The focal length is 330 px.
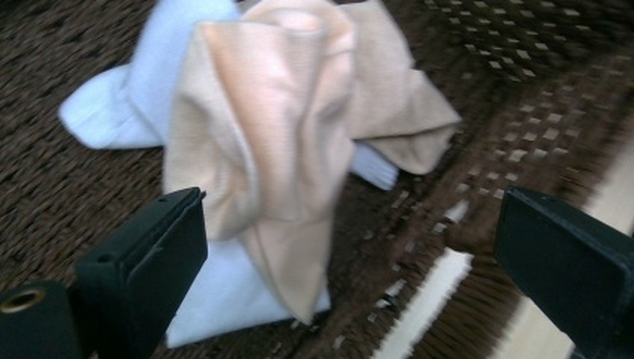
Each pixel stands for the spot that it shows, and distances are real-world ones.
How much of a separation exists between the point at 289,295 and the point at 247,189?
0.063 m

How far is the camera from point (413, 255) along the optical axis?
158 millimetres

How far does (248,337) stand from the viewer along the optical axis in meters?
0.179

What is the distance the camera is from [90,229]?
0.166 meters

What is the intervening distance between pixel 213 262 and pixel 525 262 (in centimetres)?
13.4

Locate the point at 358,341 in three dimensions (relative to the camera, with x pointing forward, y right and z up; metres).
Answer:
(0.142, 0.018, -0.071)

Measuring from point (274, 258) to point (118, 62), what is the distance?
5.53 inches

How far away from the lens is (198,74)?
5.02 inches

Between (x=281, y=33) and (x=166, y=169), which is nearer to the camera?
(x=281, y=33)

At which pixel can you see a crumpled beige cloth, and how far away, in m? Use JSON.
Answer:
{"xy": [284, 135], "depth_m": 0.137}

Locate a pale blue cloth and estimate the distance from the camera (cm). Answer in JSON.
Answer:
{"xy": [141, 90], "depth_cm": 15.6}

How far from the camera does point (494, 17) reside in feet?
0.684

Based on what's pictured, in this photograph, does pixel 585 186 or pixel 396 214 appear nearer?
pixel 585 186

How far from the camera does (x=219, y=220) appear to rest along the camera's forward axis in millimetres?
149

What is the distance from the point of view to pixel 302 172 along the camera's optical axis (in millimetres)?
163

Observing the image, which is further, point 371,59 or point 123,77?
point 371,59

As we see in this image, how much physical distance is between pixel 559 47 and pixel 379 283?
0.178 meters

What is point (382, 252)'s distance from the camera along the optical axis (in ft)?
0.603

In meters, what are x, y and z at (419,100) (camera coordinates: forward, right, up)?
(0.198, 0.062, 0.048)
